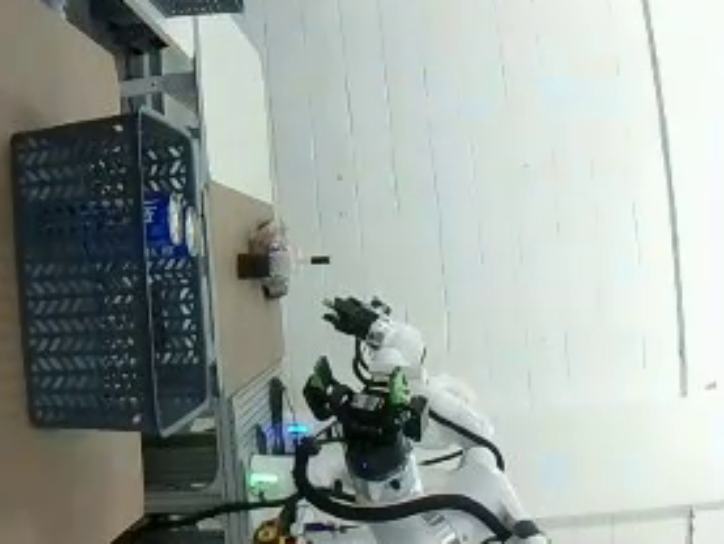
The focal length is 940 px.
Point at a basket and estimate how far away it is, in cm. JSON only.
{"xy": [79, 286], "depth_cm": 85.2}
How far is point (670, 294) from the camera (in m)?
3.793
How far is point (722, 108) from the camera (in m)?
3.706
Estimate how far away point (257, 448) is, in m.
3.067
